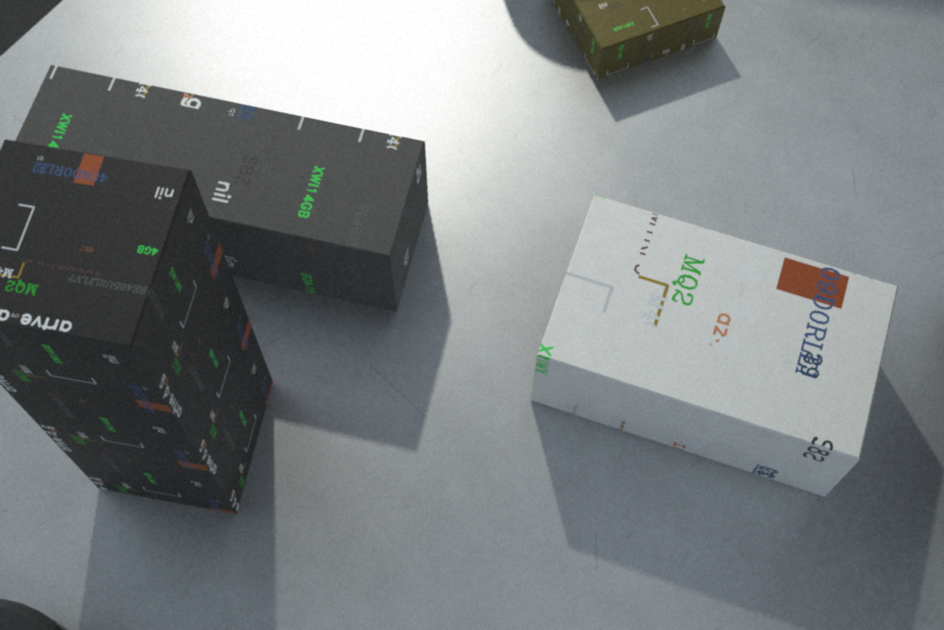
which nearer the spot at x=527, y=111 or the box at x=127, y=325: The box at x=127, y=325.
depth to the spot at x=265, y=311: 25 inches.
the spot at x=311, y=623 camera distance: 23 inches.
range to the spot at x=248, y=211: 23 inches.
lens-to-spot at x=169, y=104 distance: 25 inches.
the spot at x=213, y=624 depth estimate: 23 inches.
